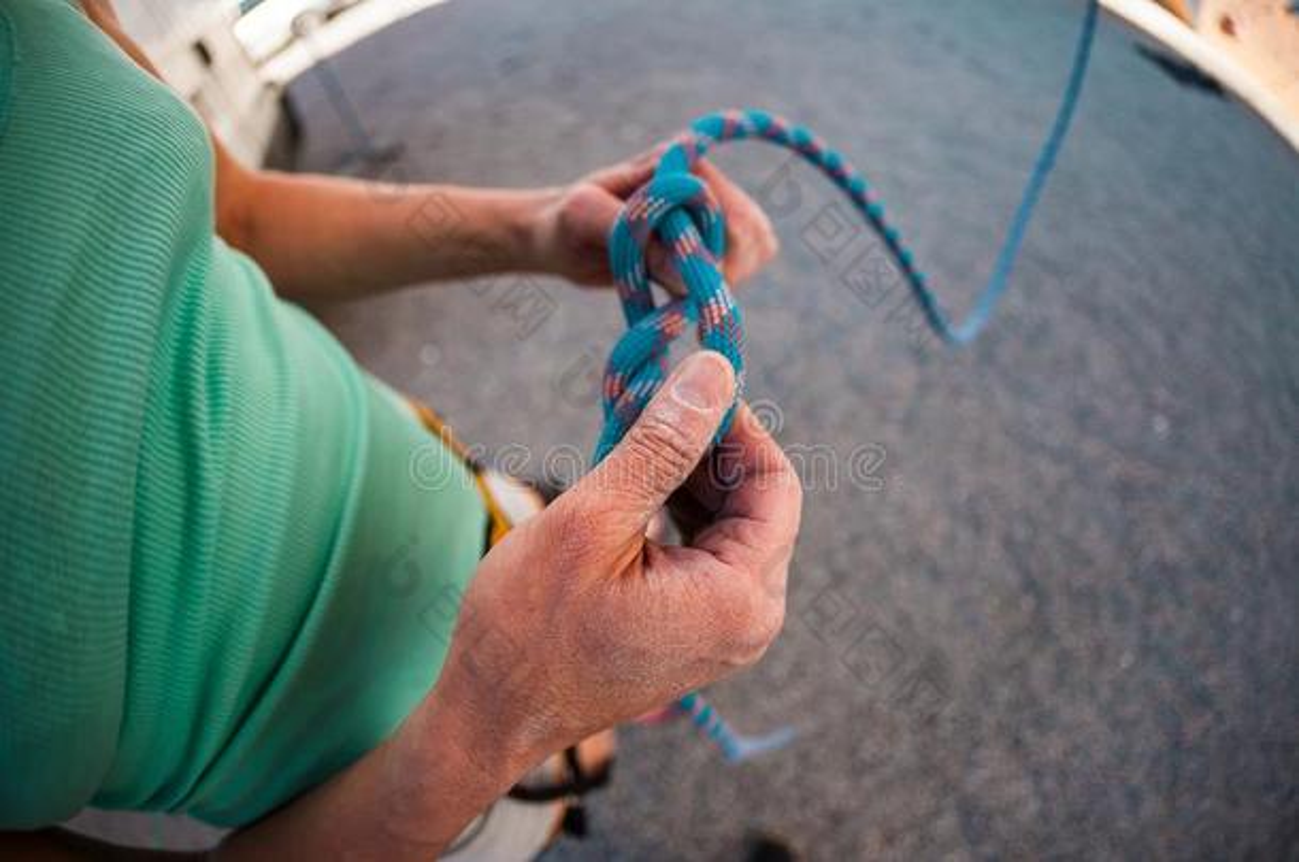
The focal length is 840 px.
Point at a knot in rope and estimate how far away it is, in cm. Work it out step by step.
Pixel: (669, 320)
Endpoints: (597, 460), (691, 133)
Apparent size = sqrt((691 - 597)^2 + (460 - 133)^2) = 340 px
Real size: about 11.5 cm
Depth = focal length * real size / apparent size = 840 * 11.5 / 340 = 28.4 cm
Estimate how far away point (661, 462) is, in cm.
21.8
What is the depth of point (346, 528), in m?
0.27
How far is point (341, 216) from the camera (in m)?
0.36
